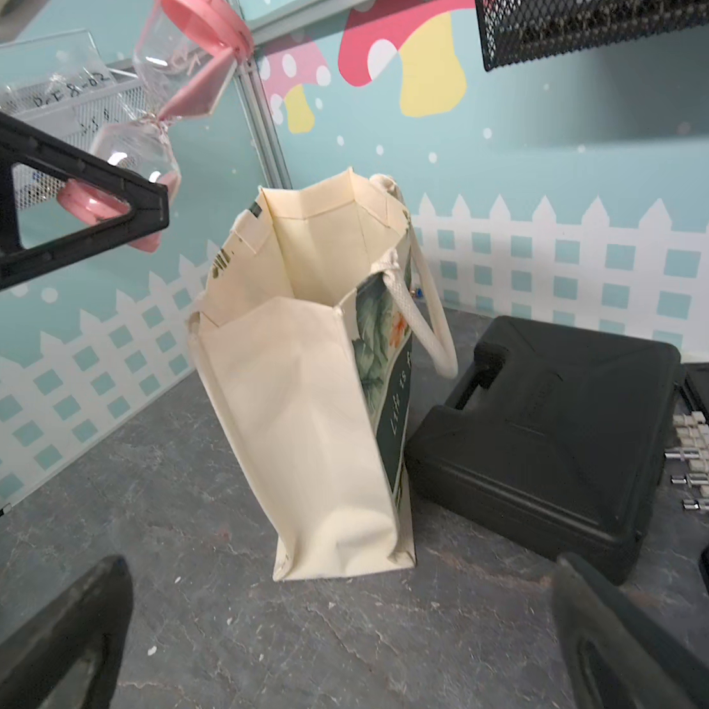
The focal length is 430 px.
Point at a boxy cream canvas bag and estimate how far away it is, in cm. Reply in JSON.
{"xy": [303, 405], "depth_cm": 32.0}
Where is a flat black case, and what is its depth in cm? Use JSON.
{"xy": [550, 431], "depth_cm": 38.0}
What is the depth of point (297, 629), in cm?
36.7
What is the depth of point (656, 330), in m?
0.535
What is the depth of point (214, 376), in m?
0.278
